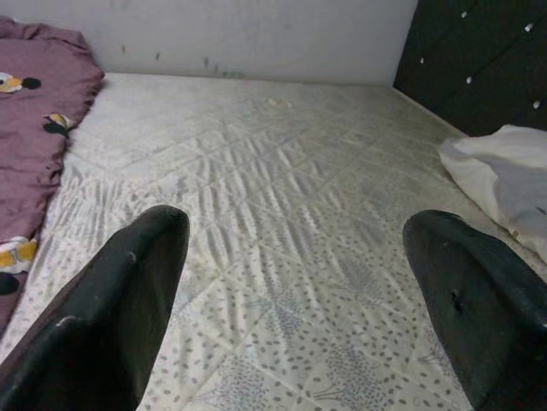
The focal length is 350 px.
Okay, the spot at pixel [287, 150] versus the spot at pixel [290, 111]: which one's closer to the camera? spot at pixel [287, 150]
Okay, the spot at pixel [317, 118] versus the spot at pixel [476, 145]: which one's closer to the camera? spot at pixel [476, 145]
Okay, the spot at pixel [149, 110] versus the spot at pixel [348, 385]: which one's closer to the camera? spot at pixel [348, 385]
